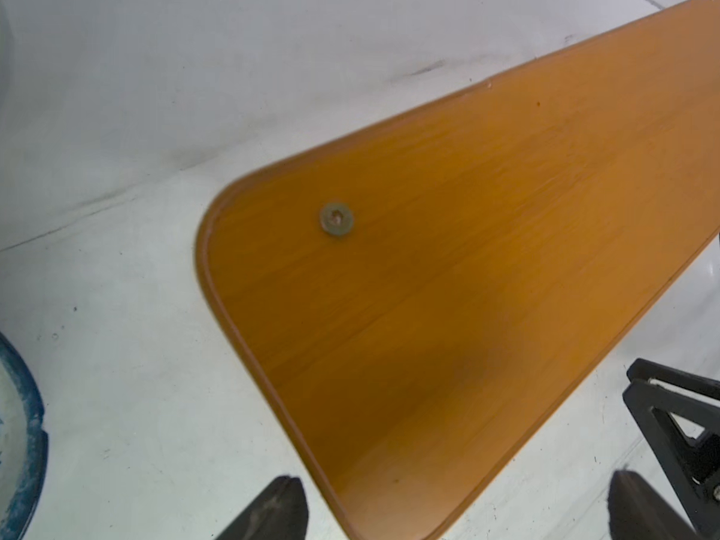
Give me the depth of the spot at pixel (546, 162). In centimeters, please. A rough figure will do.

12 centimeters, roughly.

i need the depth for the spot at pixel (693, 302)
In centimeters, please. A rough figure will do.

Approximately 37 centimeters.

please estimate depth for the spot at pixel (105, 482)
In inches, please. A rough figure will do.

8 inches from the camera.

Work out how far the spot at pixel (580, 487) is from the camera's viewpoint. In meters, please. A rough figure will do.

I'd estimate 0.30 meters.

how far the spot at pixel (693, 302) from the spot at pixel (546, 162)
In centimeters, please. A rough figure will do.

Just about 39 centimeters.

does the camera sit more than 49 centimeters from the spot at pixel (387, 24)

no

